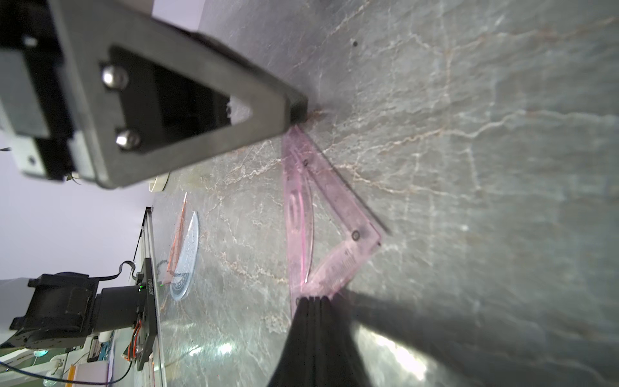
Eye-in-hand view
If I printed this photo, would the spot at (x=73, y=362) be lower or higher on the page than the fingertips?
lower
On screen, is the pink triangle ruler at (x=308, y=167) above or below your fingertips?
above
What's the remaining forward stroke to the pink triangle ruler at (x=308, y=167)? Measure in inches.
2.3 inches
